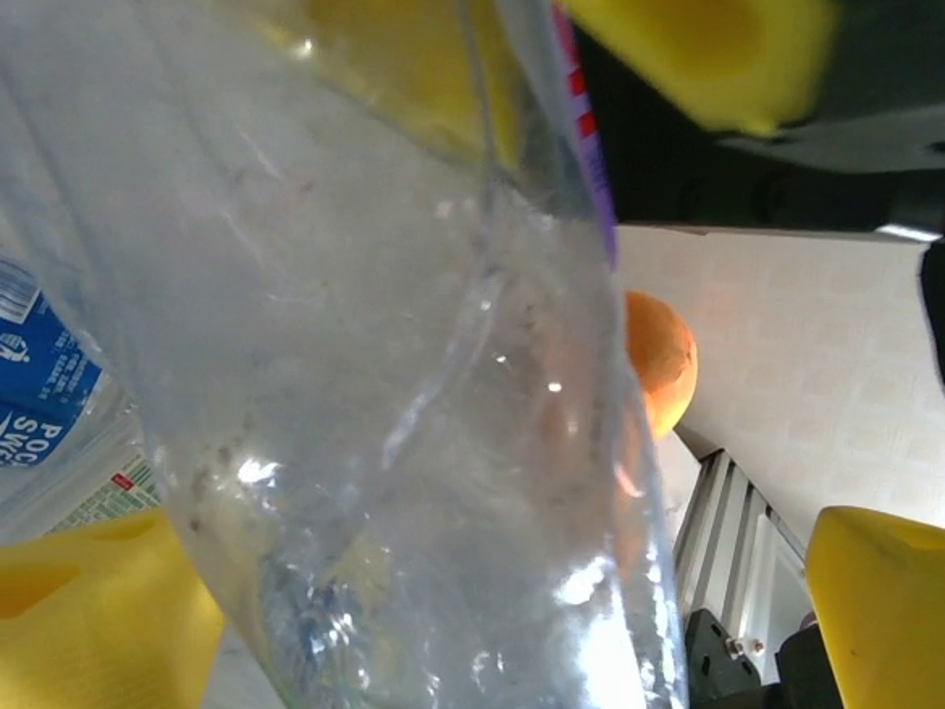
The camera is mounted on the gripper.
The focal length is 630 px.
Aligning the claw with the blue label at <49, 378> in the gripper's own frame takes 5.8 inches to the left and 1.3 inches down.
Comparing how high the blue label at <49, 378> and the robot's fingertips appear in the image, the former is higher.
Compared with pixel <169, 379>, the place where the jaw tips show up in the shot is lower.
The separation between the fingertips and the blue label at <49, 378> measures 7.0 inches.
